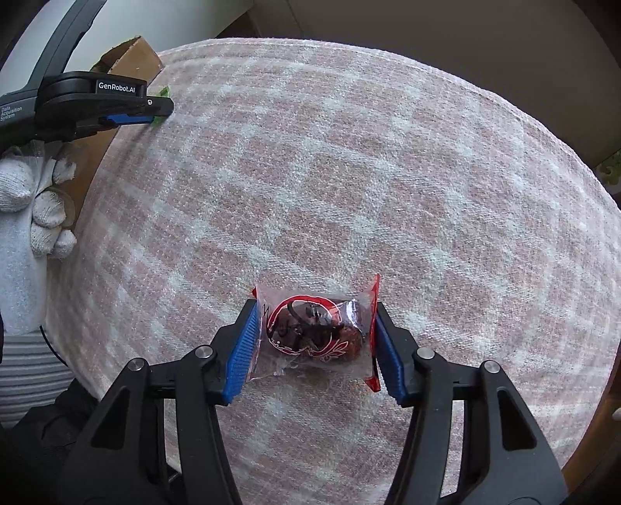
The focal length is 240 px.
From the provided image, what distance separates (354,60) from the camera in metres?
0.153

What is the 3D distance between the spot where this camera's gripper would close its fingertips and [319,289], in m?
0.013

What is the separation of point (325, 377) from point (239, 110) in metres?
0.193

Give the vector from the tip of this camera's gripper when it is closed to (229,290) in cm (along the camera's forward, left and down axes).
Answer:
(0.7, 5.1, -1.0)

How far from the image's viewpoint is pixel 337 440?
0.109 m

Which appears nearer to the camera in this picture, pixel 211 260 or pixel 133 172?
pixel 211 260

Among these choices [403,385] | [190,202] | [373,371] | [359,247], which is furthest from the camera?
[190,202]

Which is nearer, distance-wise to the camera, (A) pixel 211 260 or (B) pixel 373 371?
(B) pixel 373 371

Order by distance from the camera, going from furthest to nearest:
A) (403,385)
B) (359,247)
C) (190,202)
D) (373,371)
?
(190,202)
(359,247)
(373,371)
(403,385)

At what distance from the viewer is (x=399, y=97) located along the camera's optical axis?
142 mm

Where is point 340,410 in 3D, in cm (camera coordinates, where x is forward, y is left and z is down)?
(11.3, -1.6, 9.4)

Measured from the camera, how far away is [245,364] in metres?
0.085

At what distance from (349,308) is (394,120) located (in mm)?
125

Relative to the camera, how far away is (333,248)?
0.132 m

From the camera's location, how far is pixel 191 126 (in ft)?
0.540

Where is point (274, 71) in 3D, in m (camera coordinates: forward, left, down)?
(0.162, 0.032, -0.148)

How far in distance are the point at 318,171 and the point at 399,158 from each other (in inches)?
2.02

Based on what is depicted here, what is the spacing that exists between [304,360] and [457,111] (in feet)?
0.635

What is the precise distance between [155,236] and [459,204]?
0.686 feet

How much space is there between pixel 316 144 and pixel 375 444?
0.194 metres

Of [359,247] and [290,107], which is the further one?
[290,107]

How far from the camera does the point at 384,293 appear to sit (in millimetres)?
124

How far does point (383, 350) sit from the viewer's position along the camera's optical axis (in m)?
0.088

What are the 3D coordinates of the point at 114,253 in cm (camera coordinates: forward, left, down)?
(15.4, 16.9, 0.6)

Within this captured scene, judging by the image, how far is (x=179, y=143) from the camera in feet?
0.534

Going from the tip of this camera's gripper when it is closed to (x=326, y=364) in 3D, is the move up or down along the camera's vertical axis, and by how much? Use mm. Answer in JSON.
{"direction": "down", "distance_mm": 18}

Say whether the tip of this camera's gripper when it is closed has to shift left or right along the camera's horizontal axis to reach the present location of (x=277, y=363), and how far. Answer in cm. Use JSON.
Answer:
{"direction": "left", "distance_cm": 1.8}
